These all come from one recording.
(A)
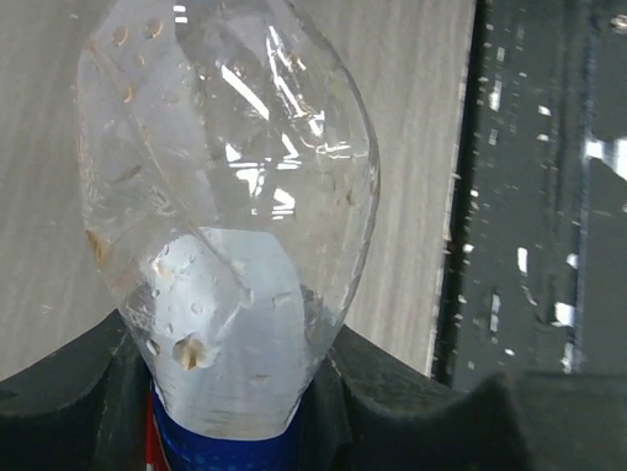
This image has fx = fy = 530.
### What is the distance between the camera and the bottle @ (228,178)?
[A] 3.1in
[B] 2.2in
[A]

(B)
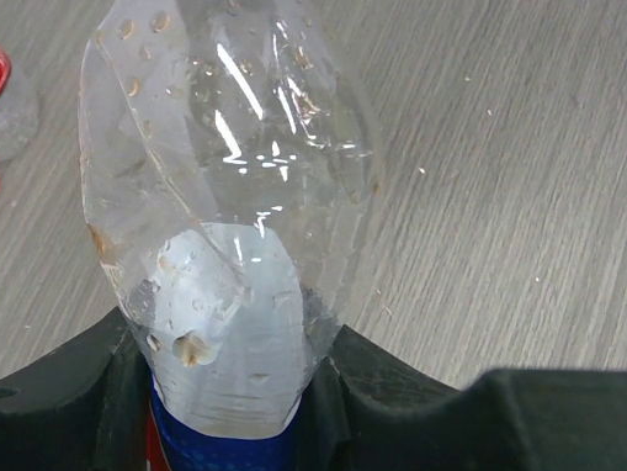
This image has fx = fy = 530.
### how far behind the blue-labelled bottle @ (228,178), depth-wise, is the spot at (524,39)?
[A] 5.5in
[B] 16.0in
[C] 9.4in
[C]

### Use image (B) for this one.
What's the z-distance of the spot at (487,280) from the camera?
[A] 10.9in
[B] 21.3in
[A]

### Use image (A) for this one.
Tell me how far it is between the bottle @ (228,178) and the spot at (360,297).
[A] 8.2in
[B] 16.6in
[A]

